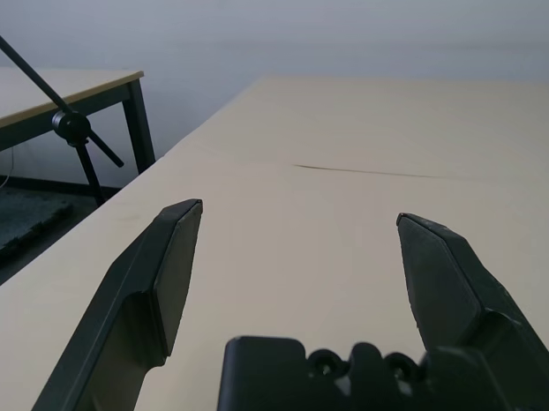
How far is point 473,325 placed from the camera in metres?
0.077

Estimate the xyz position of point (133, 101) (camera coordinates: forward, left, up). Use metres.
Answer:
(1.063, 0.428, 0.315)

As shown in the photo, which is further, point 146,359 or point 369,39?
point 369,39

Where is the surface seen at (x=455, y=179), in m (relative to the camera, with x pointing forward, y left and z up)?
(0.355, -0.185, 0.027)

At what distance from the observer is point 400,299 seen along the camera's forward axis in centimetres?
22.4

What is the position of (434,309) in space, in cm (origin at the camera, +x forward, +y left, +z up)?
(9.4, -4.3, -2.8)

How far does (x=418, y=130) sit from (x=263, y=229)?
29.9 centimetres

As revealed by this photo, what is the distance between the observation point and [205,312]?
227mm

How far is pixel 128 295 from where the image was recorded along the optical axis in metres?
0.079

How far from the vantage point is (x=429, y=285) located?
98 mm

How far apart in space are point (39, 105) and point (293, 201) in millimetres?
625

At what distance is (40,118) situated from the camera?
27.36 inches

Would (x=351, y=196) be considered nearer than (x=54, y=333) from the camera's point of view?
No

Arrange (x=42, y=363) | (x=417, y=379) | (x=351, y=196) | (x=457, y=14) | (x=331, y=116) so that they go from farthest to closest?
(x=457, y=14), (x=331, y=116), (x=351, y=196), (x=42, y=363), (x=417, y=379)

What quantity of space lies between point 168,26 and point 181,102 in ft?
0.806

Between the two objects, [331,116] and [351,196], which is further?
[331,116]

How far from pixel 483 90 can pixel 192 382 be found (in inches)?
26.85

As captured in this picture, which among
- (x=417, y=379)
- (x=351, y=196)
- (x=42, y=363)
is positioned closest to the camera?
(x=417, y=379)

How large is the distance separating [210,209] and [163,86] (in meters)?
1.040

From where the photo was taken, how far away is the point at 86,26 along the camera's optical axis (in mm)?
1191

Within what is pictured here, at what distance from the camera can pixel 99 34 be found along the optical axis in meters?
1.196

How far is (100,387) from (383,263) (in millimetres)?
221

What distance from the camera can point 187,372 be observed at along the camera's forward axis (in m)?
0.190
